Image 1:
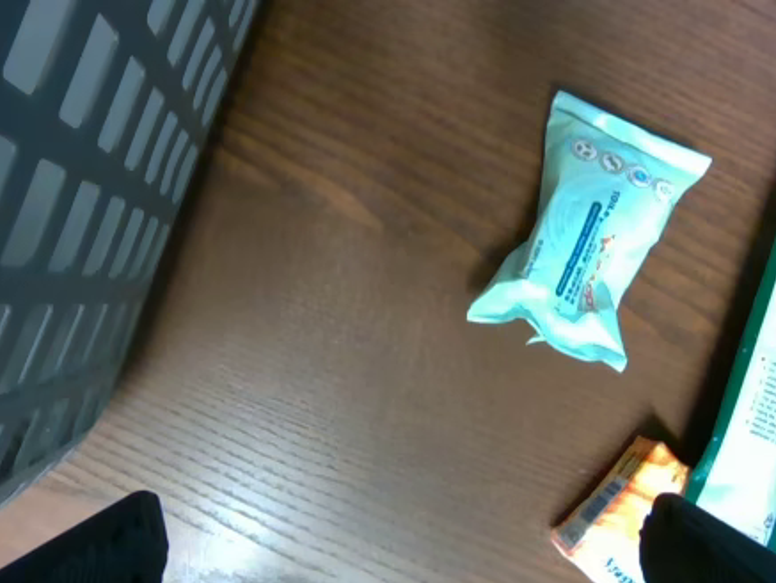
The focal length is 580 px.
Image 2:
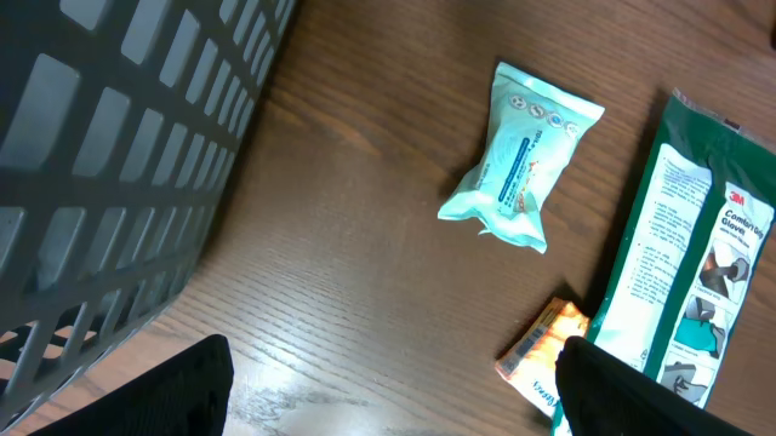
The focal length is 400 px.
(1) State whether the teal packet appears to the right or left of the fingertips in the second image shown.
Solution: Right
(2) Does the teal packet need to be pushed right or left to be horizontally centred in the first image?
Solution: Left
